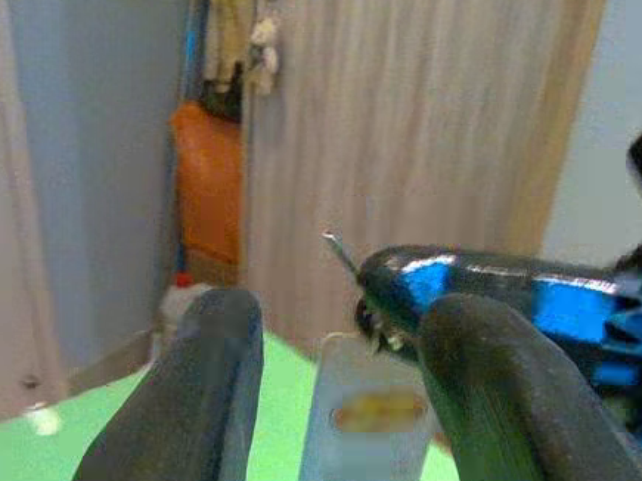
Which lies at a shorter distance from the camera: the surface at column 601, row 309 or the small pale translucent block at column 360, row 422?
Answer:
The surface at column 601, row 309, I think.
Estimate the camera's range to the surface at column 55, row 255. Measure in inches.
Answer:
Its depth is about 38.9 in.
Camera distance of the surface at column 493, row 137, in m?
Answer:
Roughly 0.781 m from the viewpoint.
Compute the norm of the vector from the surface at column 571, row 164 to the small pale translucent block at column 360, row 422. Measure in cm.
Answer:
Estimated: 51.4 cm.
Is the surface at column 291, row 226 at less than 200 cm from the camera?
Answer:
yes
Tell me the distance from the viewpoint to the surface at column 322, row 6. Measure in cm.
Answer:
It's about 83.6 cm away.
